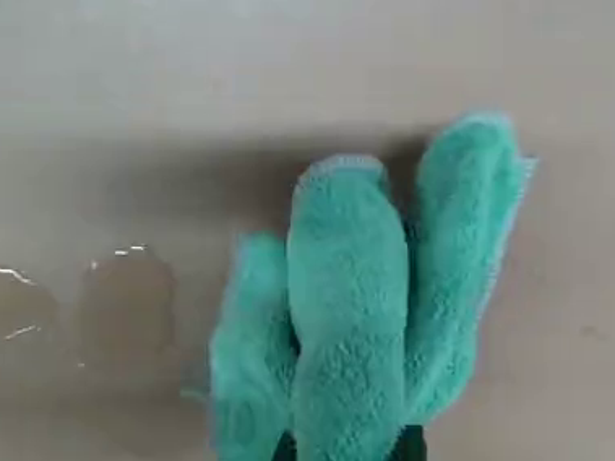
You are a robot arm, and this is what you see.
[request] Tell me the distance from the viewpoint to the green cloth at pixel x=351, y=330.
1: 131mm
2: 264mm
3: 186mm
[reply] 1
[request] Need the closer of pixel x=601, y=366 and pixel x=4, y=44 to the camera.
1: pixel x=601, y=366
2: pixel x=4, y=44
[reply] 2
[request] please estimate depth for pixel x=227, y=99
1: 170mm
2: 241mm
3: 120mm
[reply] 2
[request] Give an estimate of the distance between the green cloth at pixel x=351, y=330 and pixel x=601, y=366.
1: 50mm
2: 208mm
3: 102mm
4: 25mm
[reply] 2
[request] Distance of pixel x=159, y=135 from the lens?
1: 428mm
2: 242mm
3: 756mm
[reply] 2
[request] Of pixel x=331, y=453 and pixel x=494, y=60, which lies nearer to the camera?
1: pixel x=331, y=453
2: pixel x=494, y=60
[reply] 1
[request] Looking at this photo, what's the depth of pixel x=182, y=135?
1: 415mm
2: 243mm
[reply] 2
